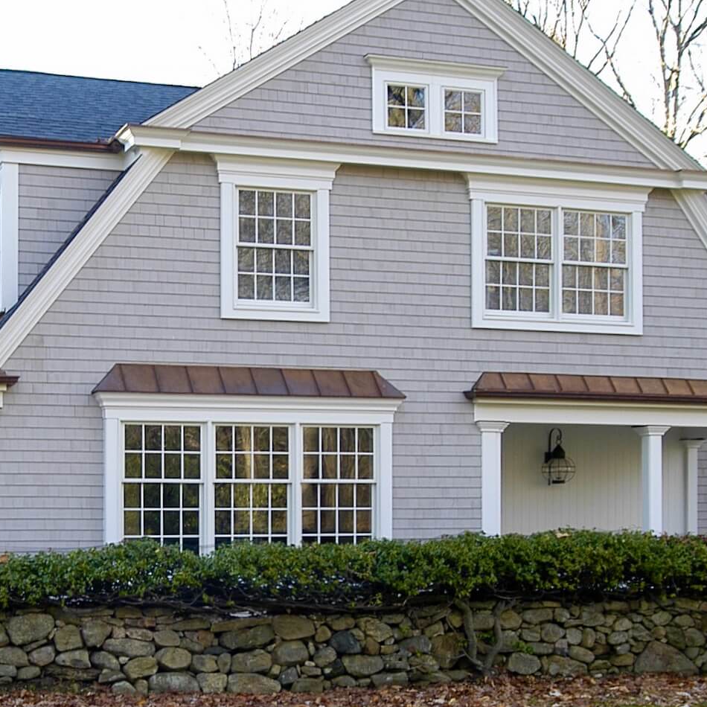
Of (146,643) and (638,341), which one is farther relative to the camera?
(638,341)

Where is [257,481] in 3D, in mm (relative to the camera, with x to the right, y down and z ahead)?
(-1038, 1382, 14823)

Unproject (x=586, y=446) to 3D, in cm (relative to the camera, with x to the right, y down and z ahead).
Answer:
(304, 122, 1789)

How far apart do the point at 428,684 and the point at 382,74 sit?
6.95 m

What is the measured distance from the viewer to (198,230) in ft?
48.9

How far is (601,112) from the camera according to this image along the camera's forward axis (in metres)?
16.4

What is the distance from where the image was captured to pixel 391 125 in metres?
15.8

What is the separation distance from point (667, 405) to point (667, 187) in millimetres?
2666

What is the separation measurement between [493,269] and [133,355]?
4374 millimetres

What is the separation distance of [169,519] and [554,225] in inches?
225

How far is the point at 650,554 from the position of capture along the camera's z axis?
13.5 m

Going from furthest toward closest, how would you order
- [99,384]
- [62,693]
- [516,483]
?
[516,483], [99,384], [62,693]

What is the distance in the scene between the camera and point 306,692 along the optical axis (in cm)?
1226

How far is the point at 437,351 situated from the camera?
618 inches

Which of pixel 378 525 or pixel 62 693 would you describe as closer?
pixel 62 693

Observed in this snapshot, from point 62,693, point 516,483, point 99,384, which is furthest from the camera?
point 516,483

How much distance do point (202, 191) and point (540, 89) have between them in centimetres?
431

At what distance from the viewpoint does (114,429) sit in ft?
46.8

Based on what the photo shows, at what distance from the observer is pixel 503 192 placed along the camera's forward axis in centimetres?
1605

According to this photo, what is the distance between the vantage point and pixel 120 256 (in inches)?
574

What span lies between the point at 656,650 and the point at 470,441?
331cm

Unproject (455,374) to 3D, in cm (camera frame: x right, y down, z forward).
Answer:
(117, 24, 1572)

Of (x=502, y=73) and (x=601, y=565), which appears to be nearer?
(x=601, y=565)
